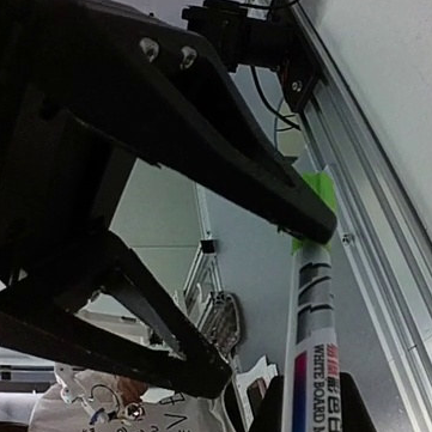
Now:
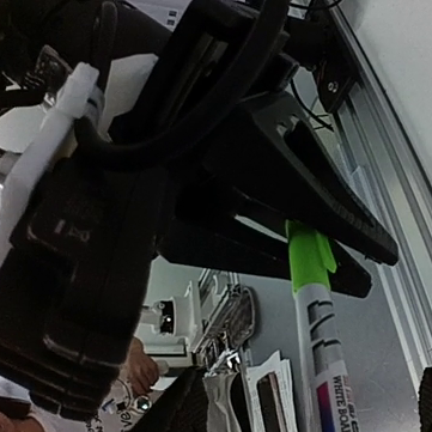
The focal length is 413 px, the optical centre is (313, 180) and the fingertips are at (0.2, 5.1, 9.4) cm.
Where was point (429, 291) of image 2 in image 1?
[404, 290]
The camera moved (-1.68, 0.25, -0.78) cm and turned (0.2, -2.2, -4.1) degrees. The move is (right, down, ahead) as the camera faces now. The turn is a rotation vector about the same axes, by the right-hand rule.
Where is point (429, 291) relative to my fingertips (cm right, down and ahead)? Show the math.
Match in image 1: (404, 290)
Lens distortion: too large to triangulate
Depth ≈ 33.0 cm
Right of the camera ≈ 9.8 cm
Down from the camera ≈ 9.3 cm
From the fingertips = (right, down, depth) - fingertips = (9.8, 9.3, 33.0) - (0.2, 5.1, 9.4) = (9.6, 4.2, 23.6) cm
Would the fingertips close on that exact spot? no
